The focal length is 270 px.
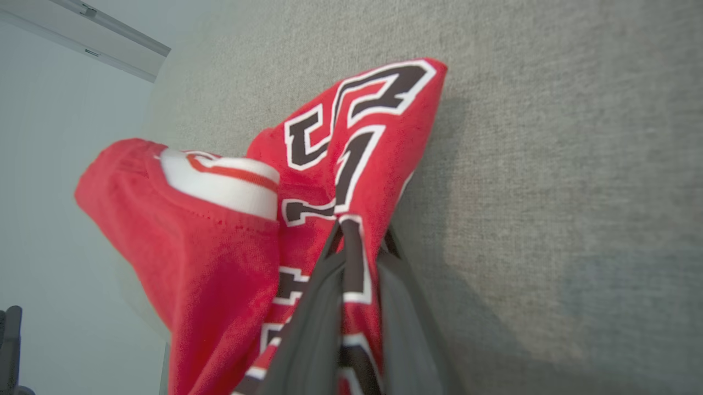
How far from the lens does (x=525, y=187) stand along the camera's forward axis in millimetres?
87

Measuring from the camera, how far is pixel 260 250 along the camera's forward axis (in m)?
0.103

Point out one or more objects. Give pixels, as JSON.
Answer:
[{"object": "garment", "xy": [329, 164]}]

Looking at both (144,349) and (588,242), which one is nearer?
(588,242)

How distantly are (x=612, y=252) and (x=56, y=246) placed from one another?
3.443 feet

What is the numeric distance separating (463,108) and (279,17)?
0.581 feet

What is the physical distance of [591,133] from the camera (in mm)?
78

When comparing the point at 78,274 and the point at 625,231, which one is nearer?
the point at 625,231

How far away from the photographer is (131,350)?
79.1 centimetres

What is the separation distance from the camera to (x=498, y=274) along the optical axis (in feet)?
0.289

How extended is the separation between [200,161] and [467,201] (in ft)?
0.346

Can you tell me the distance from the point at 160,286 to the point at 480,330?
0.119 metres

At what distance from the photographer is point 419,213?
107 millimetres

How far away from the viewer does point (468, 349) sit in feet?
0.299

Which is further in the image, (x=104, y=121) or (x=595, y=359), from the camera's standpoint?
(x=104, y=121)

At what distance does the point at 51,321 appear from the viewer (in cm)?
66.1

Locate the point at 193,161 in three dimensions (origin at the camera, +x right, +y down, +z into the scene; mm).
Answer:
(-64, -14, 110)

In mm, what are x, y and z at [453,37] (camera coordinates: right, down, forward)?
(43, -65, 110)
